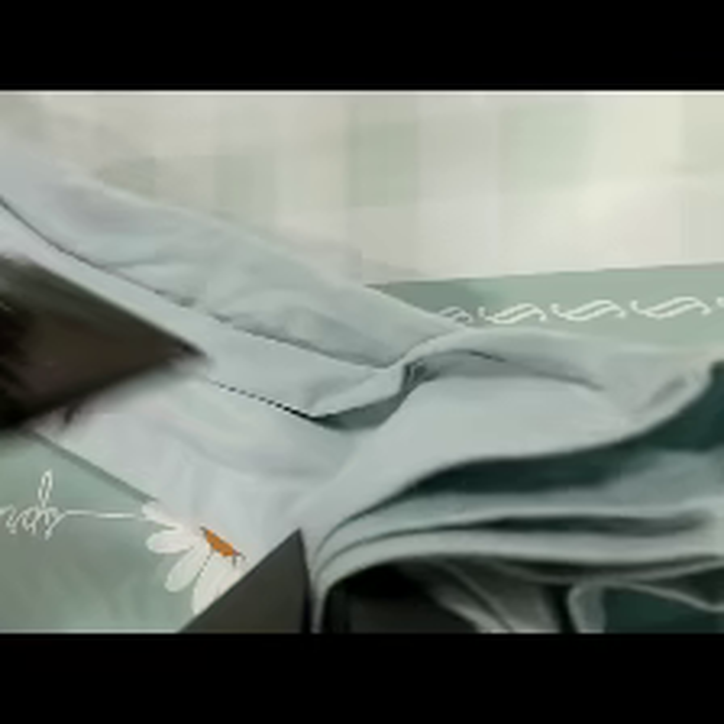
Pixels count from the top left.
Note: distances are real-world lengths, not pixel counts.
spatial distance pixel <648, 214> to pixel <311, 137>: 0.18m
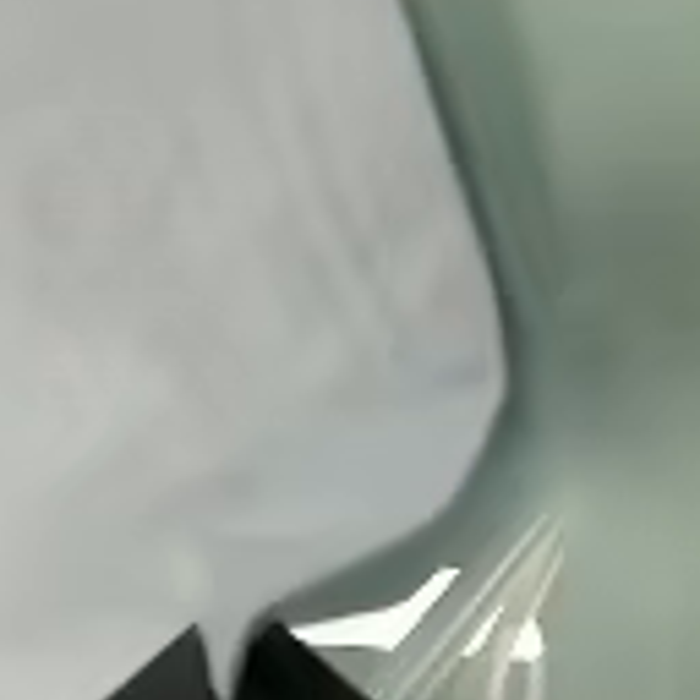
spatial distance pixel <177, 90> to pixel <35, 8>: 0.03m
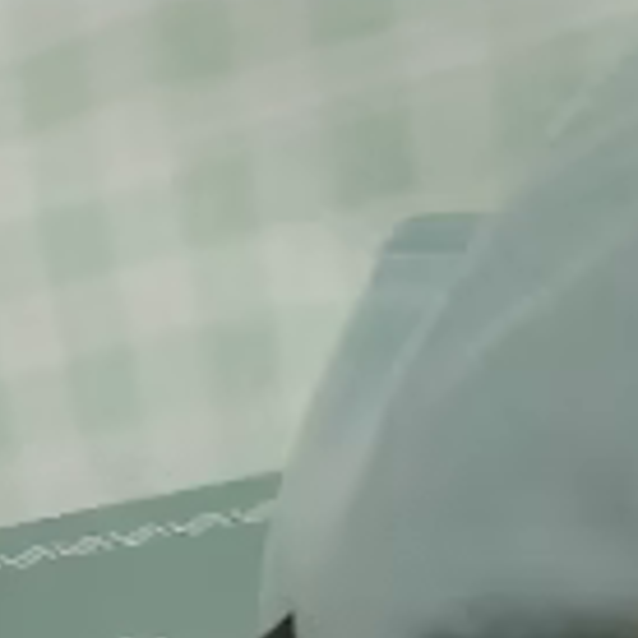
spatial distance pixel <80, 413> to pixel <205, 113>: 0.18m
